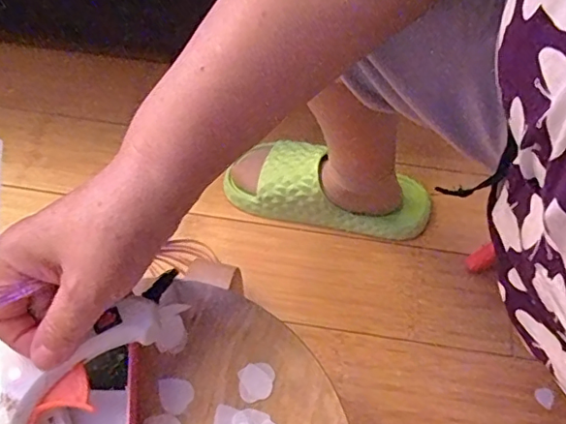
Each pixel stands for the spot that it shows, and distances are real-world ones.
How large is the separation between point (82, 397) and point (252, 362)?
10.4cm

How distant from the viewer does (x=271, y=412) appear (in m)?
0.332

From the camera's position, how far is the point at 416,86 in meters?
0.371

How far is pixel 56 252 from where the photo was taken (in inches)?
10.36

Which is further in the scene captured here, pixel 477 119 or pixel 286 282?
pixel 286 282

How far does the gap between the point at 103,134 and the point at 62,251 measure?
1.878 feet

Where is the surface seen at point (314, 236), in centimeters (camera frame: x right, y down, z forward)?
(4.2, 3.3, 72.1)

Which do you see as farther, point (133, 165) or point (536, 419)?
point (536, 419)

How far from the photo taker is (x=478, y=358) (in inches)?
25.67

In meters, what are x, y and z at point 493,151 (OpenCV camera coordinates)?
(0.158, -0.045, 0.406)

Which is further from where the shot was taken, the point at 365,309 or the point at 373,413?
the point at 365,309

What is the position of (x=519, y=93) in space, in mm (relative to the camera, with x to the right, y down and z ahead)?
(103, -52, 236)

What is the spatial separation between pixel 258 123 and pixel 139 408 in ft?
0.612

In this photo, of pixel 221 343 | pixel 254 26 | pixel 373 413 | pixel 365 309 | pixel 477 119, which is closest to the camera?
pixel 254 26

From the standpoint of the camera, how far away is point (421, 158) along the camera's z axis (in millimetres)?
767

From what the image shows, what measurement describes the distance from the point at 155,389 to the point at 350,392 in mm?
344

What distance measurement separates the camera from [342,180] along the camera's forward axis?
66.2cm

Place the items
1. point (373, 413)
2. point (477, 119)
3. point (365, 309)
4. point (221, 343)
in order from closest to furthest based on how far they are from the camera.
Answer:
point (221, 343), point (477, 119), point (373, 413), point (365, 309)

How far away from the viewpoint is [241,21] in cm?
27.0

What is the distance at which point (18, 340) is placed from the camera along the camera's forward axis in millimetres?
284

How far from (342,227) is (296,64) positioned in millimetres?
449

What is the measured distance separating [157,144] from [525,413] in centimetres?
55.7

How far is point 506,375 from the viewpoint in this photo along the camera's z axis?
642mm
